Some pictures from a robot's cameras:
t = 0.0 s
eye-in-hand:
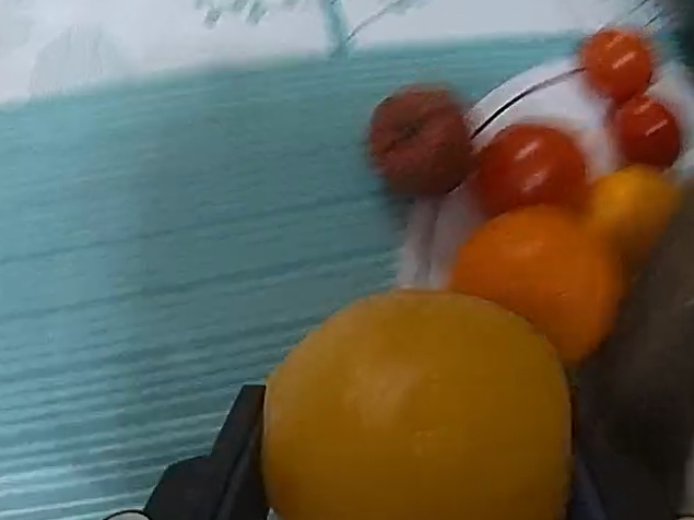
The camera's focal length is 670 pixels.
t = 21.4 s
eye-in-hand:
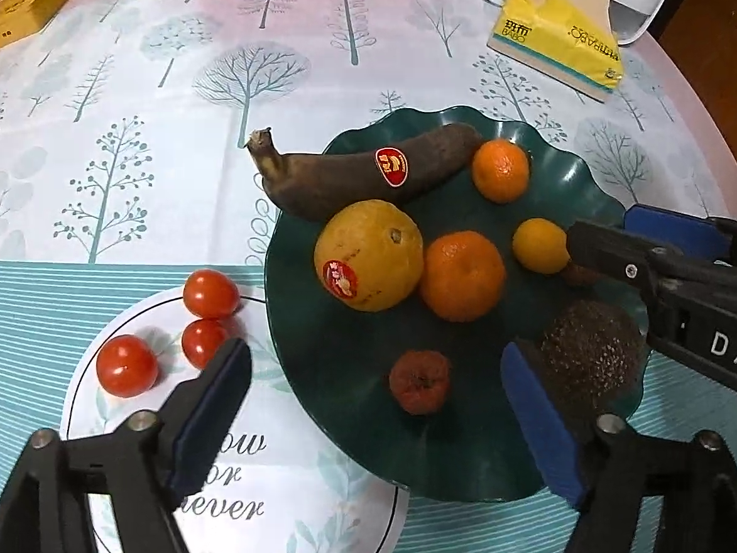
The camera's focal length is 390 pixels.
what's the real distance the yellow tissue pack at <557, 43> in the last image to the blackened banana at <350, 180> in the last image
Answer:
My estimate is 26.5 centimetres.
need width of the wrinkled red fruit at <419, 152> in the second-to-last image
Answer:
About 2.9 centimetres across.
